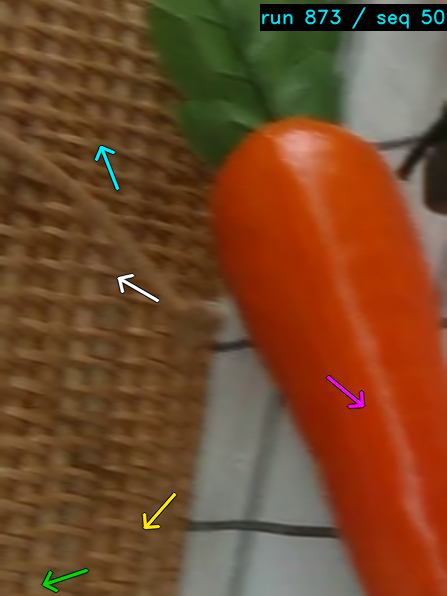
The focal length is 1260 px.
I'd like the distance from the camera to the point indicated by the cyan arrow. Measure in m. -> 0.314 m
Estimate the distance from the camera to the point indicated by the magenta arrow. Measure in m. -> 0.253 m
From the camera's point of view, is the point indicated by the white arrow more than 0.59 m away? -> no
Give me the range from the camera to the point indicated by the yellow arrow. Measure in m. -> 0.298 m
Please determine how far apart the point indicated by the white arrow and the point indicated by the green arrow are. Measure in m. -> 0.077 m
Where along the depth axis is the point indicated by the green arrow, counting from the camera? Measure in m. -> 0.275 m
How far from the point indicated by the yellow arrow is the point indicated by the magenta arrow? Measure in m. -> 0.073 m
